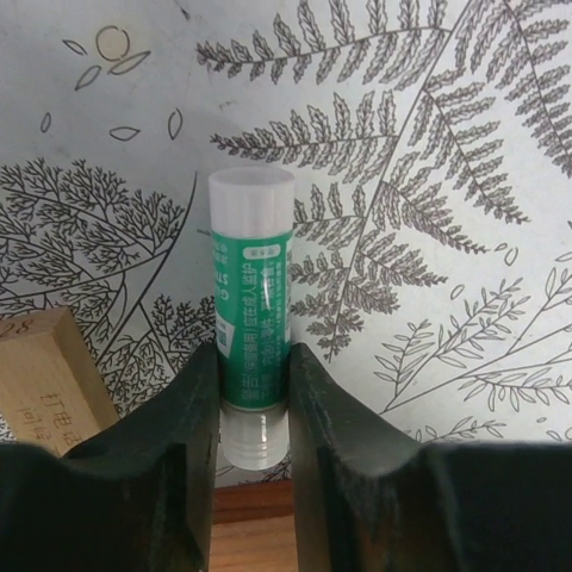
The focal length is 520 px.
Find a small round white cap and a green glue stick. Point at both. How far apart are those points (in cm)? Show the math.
Small round white cap: at (254, 429), depth ≈ 13.8 cm
Green glue stick: at (250, 190), depth ≈ 11.0 cm
Difference in the image plane ≈ 5.9 cm
Depth difference = 13.8 − 11.0 = 2.8 cm
Straight-line distance = √(difference in the image plane² + depth difference²) = √(5.9² + 2.8²) = 6.5 cm
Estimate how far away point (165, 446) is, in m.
0.076
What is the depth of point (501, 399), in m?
0.162
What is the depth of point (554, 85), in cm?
12.1
